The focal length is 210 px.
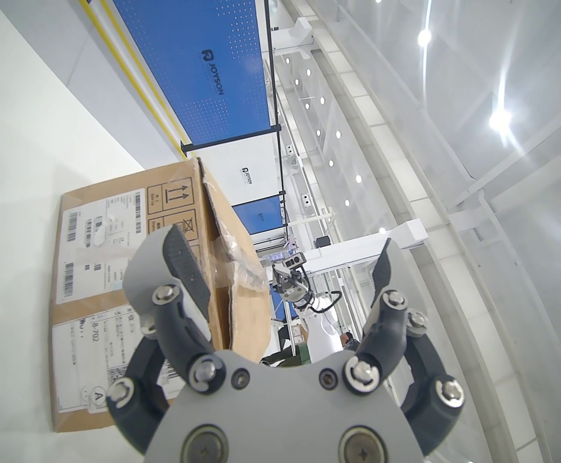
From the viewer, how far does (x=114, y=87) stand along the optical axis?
1296 millimetres

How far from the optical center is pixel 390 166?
784.4 cm

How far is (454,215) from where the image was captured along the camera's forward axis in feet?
22.671

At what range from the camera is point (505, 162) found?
464.2cm

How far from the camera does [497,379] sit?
5.298m

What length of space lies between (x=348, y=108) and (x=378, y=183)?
3.709 metres

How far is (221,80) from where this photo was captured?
185.0cm

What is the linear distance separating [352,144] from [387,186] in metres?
2.435

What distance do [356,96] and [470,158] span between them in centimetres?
510.3

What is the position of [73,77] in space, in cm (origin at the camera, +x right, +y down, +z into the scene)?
(-109.3, -78.6, 96.2)

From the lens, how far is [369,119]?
834.0 cm

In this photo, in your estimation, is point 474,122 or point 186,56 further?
point 474,122

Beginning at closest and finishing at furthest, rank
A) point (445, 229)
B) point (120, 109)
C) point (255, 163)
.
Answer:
point (120, 109), point (255, 163), point (445, 229)

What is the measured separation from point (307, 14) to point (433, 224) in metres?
10.707

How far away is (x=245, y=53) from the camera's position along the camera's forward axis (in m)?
1.694

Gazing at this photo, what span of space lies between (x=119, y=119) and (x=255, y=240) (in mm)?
4197

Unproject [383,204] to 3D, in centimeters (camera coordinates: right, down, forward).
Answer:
(392.7, -108.6, 840.1)

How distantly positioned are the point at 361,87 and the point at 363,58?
106.2 cm

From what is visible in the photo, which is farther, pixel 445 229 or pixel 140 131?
pixel 445 229

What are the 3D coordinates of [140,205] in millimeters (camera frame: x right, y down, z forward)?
(-156, -28, 218)

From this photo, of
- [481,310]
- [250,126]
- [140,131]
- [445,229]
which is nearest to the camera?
[140,131]

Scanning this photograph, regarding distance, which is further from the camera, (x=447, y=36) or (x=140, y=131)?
(x=447, y=36)

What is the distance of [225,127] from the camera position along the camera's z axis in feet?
7.543
